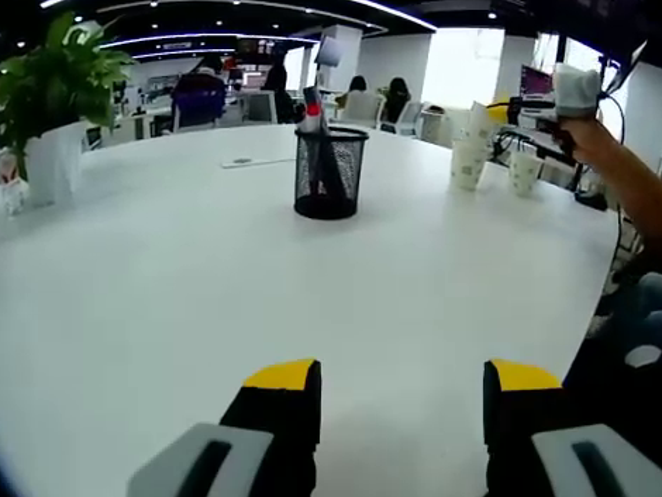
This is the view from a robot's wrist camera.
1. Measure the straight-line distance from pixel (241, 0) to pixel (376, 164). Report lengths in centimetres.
They're about 541.0 cm apart.
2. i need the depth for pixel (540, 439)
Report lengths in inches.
That's 1.9 in.
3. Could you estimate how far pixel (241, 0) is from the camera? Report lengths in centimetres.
That's 370.5 cm.
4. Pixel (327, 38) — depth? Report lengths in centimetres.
Depth: 298.8 cm.
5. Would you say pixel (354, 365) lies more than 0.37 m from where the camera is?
No
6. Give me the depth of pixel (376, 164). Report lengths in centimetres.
The depth is 62.3 cm.
